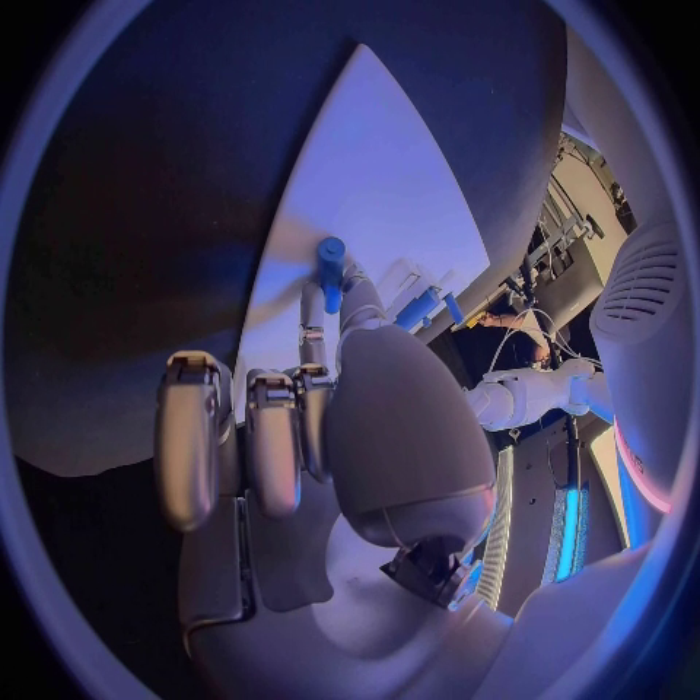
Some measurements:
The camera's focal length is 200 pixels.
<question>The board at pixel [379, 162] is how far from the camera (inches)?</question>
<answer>3 inches.</answer>
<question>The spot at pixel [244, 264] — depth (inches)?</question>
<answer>3 inches.</answer>
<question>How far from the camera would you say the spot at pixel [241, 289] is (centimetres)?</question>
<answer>10 centimetres.</answer>
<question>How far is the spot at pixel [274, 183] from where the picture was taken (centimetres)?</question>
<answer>7 centimetres.</answer>
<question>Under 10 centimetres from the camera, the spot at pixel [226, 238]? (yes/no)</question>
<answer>Yes.</answer>
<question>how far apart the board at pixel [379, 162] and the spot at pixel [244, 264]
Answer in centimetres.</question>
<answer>8 centimetres.</answer>
